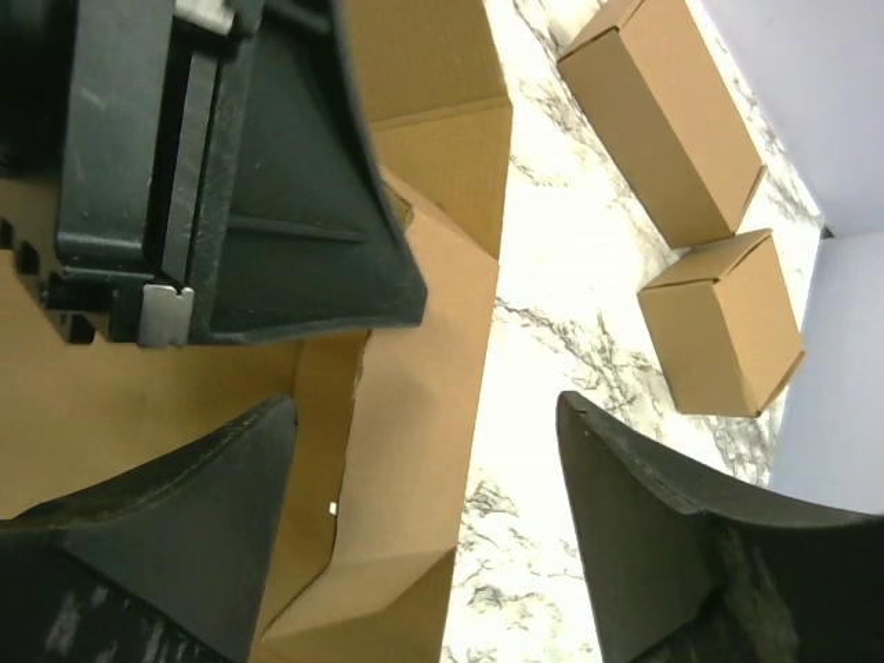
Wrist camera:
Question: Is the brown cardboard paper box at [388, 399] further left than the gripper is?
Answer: yes

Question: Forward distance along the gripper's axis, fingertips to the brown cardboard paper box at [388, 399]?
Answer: ~0.8 cm

